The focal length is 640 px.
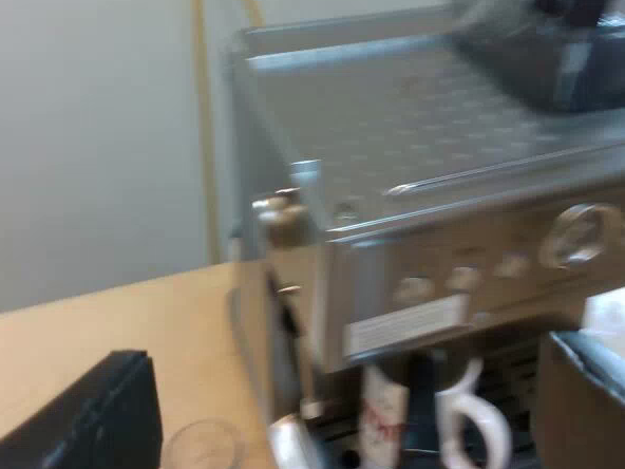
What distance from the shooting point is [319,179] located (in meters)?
0.336

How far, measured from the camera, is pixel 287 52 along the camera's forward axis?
458 millimetres

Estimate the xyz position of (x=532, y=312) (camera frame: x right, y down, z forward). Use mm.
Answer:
(134, 47, 389)

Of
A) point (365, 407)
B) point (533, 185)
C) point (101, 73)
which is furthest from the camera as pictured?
point (101, 73)

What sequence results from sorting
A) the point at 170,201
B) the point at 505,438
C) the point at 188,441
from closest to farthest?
the point at 505,438 → the point at 188,441 → the point at 170,201

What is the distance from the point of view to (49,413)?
0.091 m

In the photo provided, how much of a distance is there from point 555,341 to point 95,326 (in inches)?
25.78

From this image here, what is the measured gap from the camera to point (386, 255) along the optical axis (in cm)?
31.6

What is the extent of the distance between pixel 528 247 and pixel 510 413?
24.1 cm

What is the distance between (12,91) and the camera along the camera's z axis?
88.8cm

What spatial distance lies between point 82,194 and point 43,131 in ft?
0.395

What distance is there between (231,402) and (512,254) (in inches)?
14.12

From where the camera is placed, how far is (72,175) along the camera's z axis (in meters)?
0.992

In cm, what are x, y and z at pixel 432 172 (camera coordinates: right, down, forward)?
(6.4, -3.3, 33.9)

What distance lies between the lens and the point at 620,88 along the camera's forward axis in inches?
15.37

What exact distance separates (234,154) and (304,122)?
0.342 ft

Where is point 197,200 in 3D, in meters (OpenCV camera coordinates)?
(-0.194, -0.058, 1.090)

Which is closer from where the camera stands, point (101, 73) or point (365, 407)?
point (365, 407)

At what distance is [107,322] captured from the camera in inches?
27.68

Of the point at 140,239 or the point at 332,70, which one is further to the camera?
the point at 140,239

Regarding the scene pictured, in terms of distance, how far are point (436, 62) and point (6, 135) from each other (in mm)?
699

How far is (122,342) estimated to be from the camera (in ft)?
2.226
